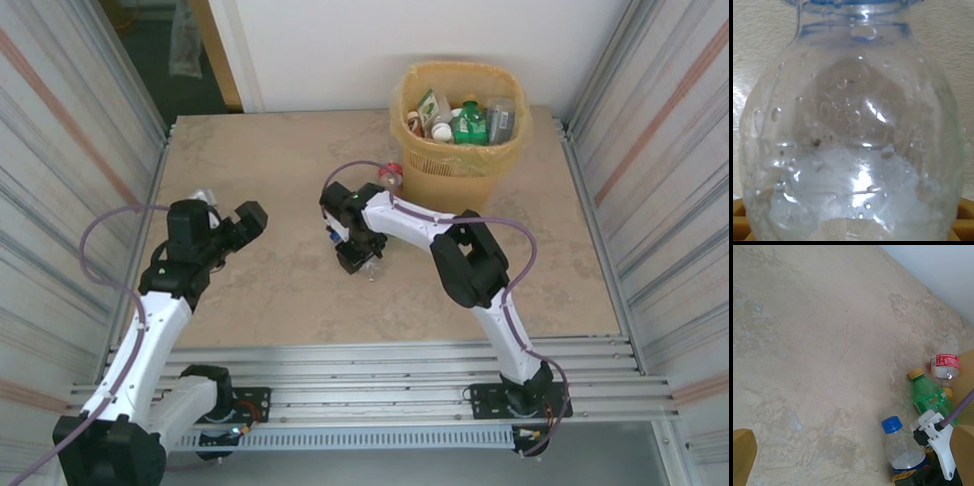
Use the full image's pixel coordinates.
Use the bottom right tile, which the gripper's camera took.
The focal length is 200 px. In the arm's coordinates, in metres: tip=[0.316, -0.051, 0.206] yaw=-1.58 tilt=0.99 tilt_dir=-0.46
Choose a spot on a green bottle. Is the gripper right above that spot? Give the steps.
Green bottle: at (931, 396)
Spot straight below the gripper: (764, 441)
Error right in the image ≈ 0.280 m
Error up in the image ≈ 0.085 m
Image right, in the arm's axes = (cos(yaw), sin(yaw)) = (cos(-1.58), sin(-1.58)) = (-0.009, -1.000)
Image up, in the arm's axes = (-sin(yaw), cos(yaw)) = (1.000, -0.009)
Move = error right * image right + error up * image up = 0.280 * (-0.009, -1.000) + 0.085 * (1.000, -0.009) = (0.082, -0.281) m
Goal = tip + move = (0.316, -0.051) + (0.082, -0.281) = (0.398, -0.332) m
Distance to move = sqrt(0.082^2 + (-0.281)^2) = 0.293 m
Lined up (within 0.02 m)? 0.293 >= 0.02, so no
